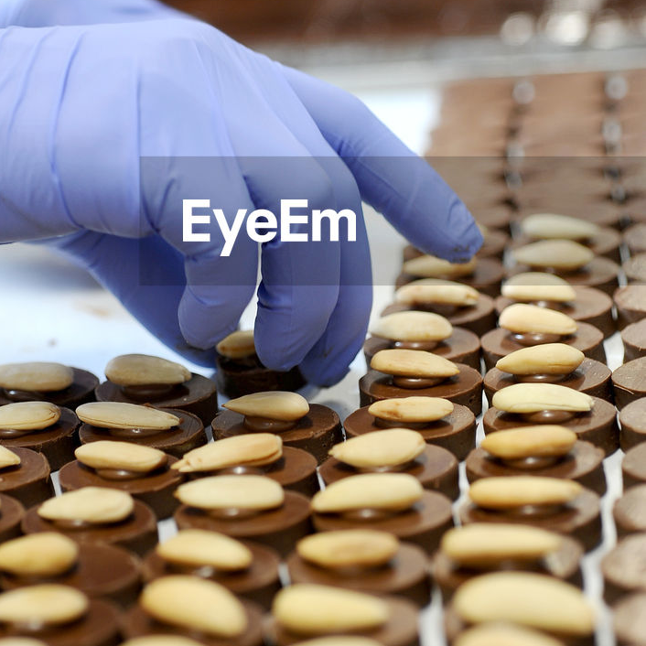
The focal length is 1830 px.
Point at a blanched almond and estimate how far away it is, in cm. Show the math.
Pixel: (524, 602)
Edges: (454, 594), (594, 613)
Size in the image = sqrt((594 - 454)^2 + (613 - 594)^2) = 141 px
Physical size: about 2.3 cm
Depth = focal length * physical size / size in the image = 1830 * 2.3 / 141 = 29.9 cm
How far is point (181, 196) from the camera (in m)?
0.380
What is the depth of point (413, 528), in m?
0.339
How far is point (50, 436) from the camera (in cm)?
38.9
